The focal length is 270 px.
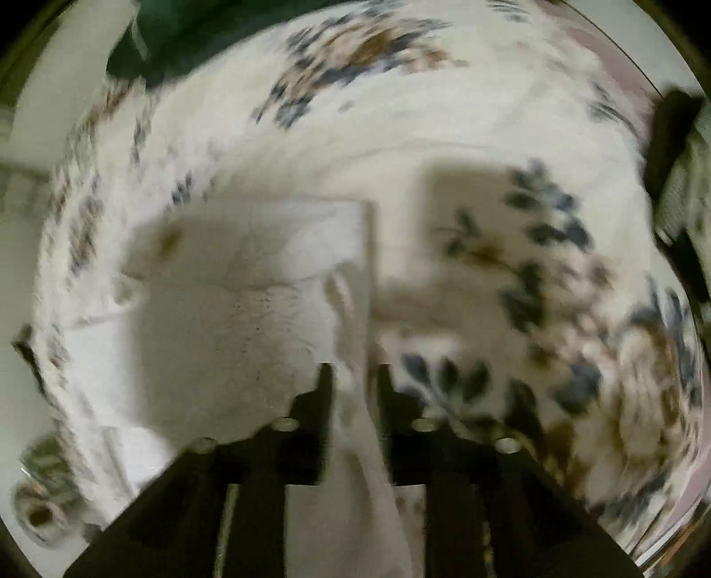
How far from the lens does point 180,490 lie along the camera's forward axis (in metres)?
0.05

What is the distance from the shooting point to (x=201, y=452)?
0.199 ft

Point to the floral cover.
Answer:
(533, 276)

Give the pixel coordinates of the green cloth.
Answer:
(200,35)

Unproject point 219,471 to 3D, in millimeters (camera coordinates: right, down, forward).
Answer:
(-37, 46, 58)

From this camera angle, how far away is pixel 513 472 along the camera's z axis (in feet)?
0.17

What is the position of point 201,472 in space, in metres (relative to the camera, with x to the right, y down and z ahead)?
(-0.040, 0.045, 0.053)

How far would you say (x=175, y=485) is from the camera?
4.8 cm

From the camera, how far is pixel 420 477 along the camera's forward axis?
0.227 ft

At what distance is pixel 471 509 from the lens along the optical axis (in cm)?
4.3

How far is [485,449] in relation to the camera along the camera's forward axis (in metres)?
0.06

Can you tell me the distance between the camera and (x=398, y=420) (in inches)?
3.10

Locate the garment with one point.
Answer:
(249, 320)
